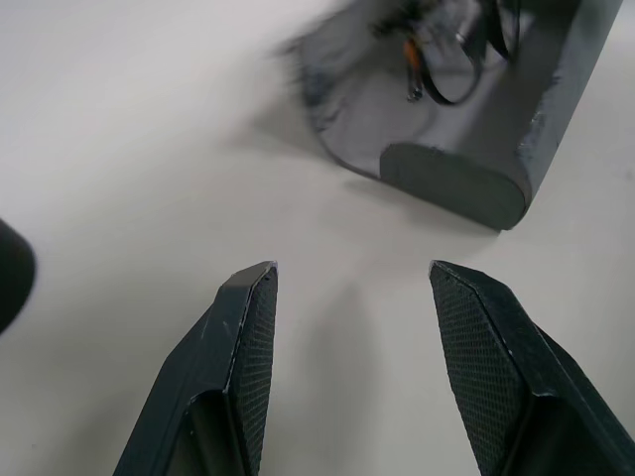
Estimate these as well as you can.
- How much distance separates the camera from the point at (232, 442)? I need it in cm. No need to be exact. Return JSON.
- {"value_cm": 6}
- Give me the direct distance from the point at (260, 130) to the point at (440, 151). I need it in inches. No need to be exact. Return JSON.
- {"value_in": 4}
